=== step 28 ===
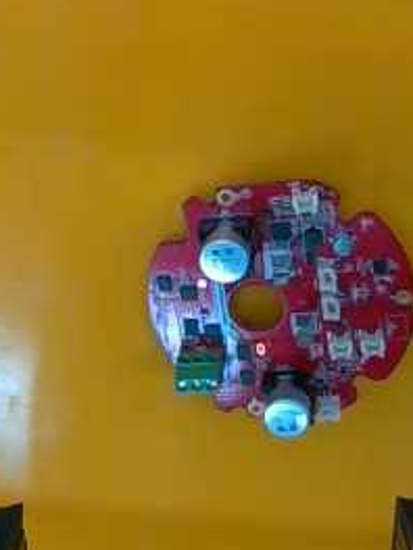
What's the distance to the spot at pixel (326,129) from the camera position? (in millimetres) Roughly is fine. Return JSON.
{"value_mm": 266}

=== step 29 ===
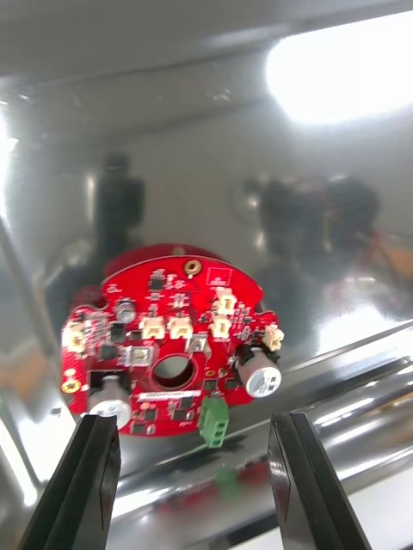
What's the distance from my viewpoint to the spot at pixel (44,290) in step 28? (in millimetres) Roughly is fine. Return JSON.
{"value_mm": 291}

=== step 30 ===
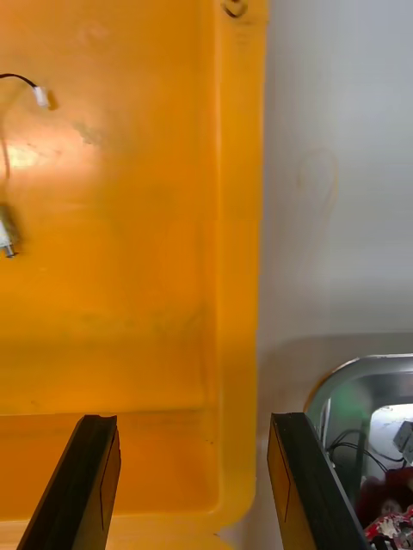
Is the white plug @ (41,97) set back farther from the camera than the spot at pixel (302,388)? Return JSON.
{"value": false}

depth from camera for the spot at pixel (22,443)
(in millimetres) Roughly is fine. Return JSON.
{"value_mm": 201}

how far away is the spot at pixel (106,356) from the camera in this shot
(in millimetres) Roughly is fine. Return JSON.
{"value_mm": 207}

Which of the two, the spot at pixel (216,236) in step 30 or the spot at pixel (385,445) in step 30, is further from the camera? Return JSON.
{"value": "spot at pixel (385,445) in step 30"}

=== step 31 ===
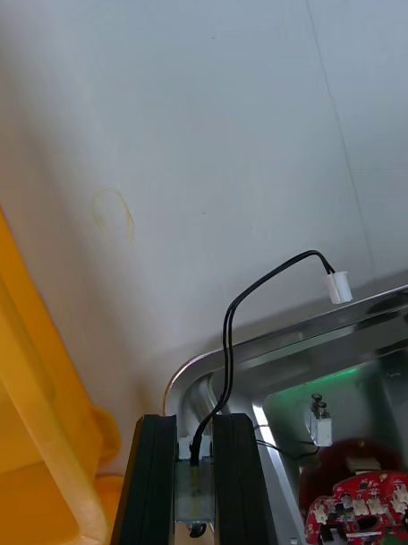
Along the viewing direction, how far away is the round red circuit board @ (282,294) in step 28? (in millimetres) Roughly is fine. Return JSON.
{"value_mm": 284}

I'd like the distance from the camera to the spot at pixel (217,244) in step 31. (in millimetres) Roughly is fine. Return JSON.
{"value_mm": 217}

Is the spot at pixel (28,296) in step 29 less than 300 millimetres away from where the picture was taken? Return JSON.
{"value": true}

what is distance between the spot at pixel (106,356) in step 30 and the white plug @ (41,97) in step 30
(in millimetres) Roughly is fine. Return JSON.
{"value_mm": 146}

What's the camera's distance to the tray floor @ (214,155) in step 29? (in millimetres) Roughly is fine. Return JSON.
{"value_mm": 139}

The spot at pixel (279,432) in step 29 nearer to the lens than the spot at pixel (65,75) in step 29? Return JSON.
{"value": true}

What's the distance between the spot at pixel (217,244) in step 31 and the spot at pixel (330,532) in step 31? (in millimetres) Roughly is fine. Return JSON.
{"value_mm": 220}

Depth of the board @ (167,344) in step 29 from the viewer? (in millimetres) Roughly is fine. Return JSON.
{"value_mm": 139}

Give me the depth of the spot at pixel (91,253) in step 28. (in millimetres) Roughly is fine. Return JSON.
{"value_mm": 285}

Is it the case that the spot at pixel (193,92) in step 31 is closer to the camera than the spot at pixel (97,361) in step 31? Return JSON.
{"value": true}

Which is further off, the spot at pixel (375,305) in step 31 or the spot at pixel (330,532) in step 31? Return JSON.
{"value": "spot at pixel (330,532) in step 31"}

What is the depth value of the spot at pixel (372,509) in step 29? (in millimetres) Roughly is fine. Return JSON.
{"value_mm": 158}

